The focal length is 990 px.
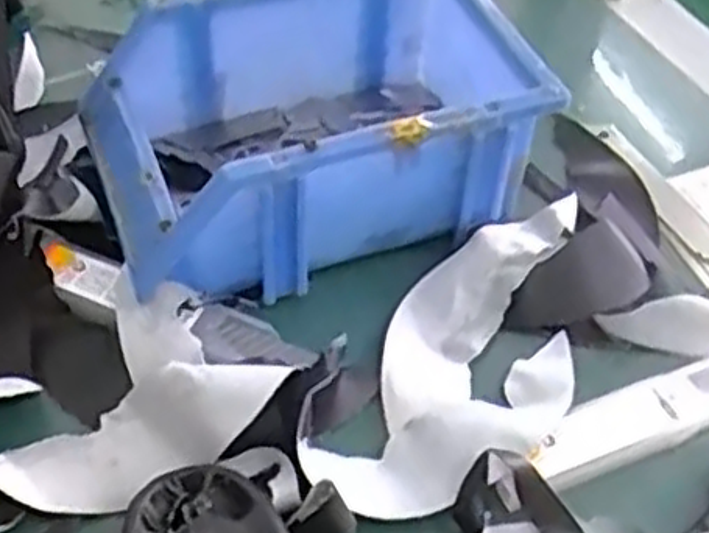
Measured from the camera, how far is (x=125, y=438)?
360 mm

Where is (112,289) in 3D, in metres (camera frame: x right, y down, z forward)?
(-0.098, 0.009, 0.397)

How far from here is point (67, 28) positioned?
1.762ft

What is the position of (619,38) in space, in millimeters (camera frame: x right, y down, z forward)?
(161, -139, 604)

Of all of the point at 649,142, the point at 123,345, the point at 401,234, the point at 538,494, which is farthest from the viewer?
the point at 649,142

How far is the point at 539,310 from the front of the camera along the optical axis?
408mm

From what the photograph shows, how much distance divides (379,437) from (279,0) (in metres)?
0.202

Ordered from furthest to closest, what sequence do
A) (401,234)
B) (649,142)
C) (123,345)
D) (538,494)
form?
(649,142), (401,234), (123,345), (538,494)

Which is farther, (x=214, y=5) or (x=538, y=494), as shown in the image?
(x=214, y=5)

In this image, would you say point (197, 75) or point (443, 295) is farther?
point (197, 75)

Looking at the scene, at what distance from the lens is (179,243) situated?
368 mm

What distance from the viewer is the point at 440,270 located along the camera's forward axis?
419 mm

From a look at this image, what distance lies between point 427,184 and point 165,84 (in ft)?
0.436

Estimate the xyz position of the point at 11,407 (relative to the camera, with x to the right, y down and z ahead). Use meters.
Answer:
(-0.128, 0.053, 0.366)

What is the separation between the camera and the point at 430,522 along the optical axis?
347mm

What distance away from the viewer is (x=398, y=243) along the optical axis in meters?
0.433

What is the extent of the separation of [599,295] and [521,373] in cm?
4.9

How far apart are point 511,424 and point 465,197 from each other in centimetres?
10.1

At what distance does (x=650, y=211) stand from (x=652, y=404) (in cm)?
11.4

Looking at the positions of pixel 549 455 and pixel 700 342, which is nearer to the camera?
pixel 549 455

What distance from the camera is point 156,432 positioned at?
14.05 inches

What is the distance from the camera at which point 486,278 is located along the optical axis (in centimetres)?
41.1

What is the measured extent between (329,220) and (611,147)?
6.75 inches
